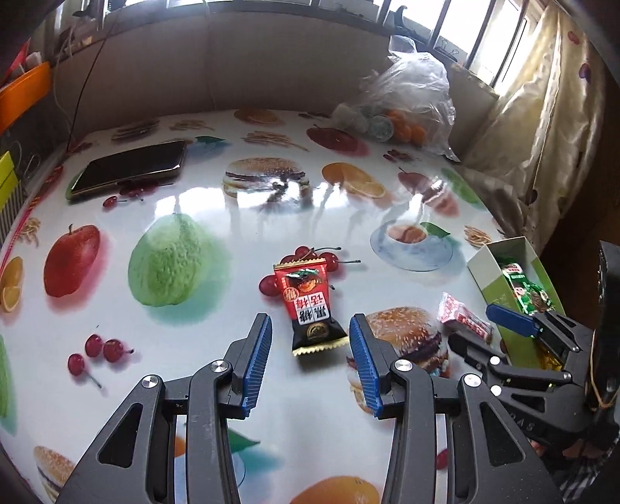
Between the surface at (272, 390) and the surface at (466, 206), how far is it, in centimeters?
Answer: Roughly 36.4 cm.
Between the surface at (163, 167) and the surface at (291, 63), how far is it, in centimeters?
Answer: Roughly 30.6 cm.
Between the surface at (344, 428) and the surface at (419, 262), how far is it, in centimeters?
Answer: Roughly 16.4 cm.
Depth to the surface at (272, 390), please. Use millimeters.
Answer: Roughly 131 mm.
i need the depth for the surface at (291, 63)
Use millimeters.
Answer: Roughly 324 mm.
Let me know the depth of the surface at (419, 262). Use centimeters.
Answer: Roughly 21.6 cm.
